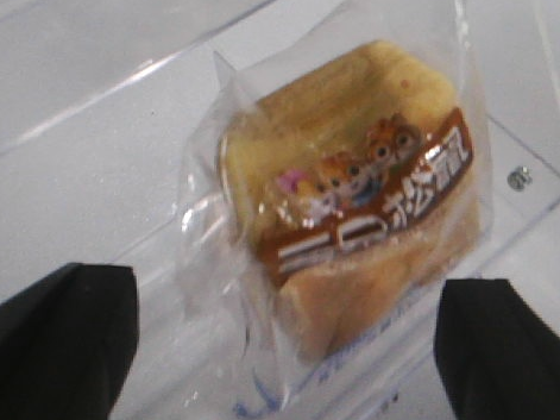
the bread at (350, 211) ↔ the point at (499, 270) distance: 0.170 metres
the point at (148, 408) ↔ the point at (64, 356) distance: 0.216 metres
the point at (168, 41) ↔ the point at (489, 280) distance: 0.337 metres
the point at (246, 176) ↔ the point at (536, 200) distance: 0.220 metres
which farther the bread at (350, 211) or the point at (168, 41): the point at (168, 41)
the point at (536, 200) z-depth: 0.343 metres
